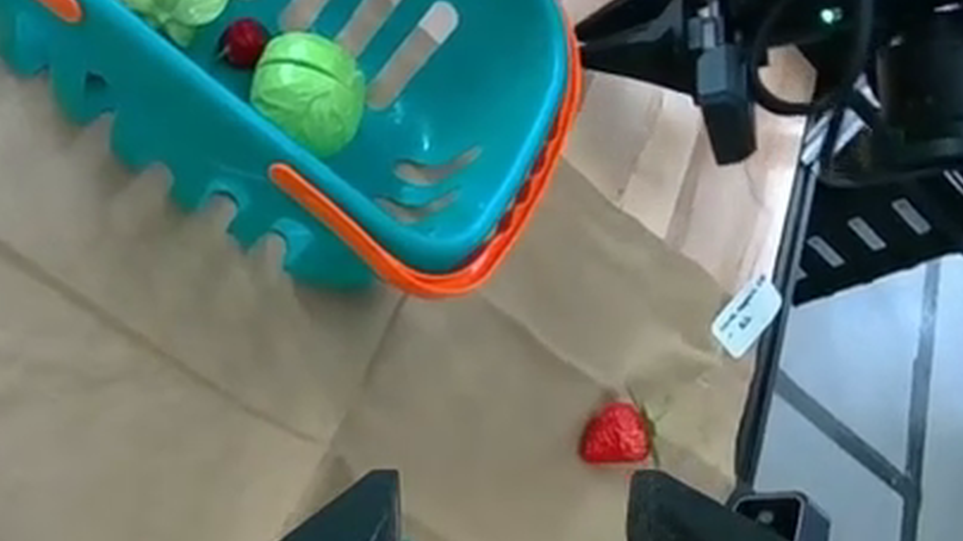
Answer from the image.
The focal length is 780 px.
Determine the vertical component, in the gripper camera image, of the red berry seen at (244, 39)'s offset from the gripper's pointing line. I need it in inches. Round it. Count up as positive.
3
Along the hand's own axes, what displacement gets it to the basket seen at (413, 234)? I need it in inches. Round it. Positive means right and up and forward.
[-1, 0, 6]
Does the red berry seen at (244, 39) lie on the left-hand or right-hand side of the gripper?
left
how far ahead along the gripper direction is the cloth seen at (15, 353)
I need it in inches. Round it.
6
How far left/right must the TCP travel to sit in line with the cloth? I need it in inches. Round it. Count right as positive.
-7
